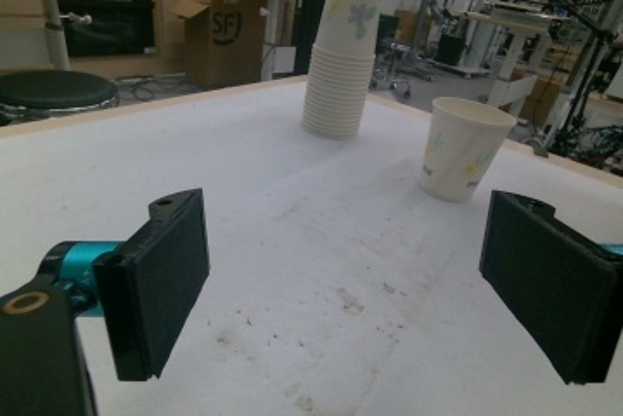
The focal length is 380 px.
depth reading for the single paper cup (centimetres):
32.3
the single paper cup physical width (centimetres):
5.9
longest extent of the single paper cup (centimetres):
9.9
